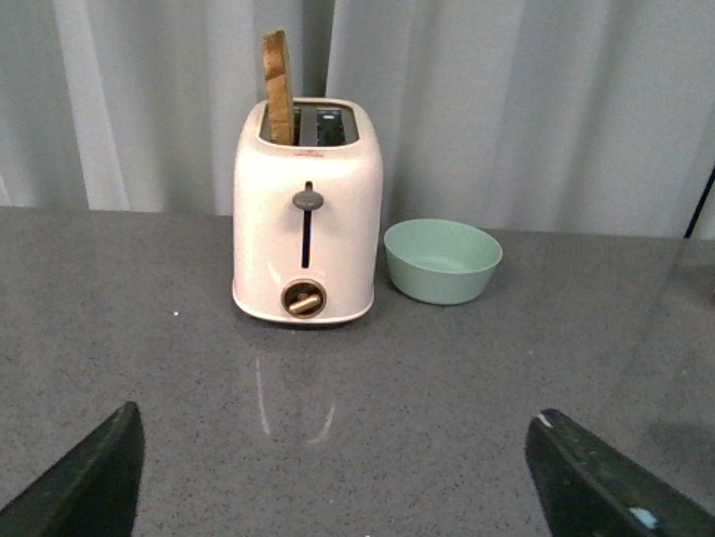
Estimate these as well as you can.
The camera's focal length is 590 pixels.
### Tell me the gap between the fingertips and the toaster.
36.5 centimeters

